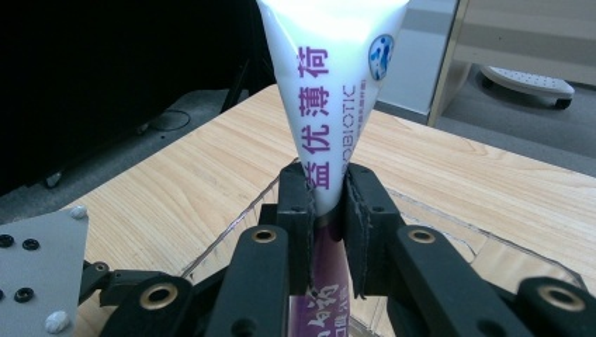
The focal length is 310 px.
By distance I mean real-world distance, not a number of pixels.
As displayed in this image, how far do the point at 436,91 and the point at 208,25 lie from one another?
1.112 metres

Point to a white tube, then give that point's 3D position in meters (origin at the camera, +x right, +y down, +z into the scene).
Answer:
[331, 84], at (0.008, -0.021, 0.077)

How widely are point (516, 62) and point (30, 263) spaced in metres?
1.344

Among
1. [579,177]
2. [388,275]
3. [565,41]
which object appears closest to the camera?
[388,275]

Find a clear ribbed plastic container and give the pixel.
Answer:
[450, 225]

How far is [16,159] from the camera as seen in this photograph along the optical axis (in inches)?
42.92

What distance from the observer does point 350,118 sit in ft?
0.268

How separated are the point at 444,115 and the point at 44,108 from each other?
164.4 centimetres

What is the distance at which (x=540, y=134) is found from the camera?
129.5cm

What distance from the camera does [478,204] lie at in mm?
268

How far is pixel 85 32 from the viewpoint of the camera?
109.1cm

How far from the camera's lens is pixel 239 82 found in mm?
1337

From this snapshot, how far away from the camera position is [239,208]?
10.88 inches

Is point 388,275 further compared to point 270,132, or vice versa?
point 270,132

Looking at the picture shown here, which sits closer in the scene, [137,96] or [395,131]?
[395,131]

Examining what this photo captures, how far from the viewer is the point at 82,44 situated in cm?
110.0

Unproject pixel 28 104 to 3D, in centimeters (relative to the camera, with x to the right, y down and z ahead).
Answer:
(-92.7, -22.0, 104.6)

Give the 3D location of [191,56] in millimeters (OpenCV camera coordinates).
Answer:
(-520, -549, 1499)

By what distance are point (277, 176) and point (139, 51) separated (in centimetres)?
128.6
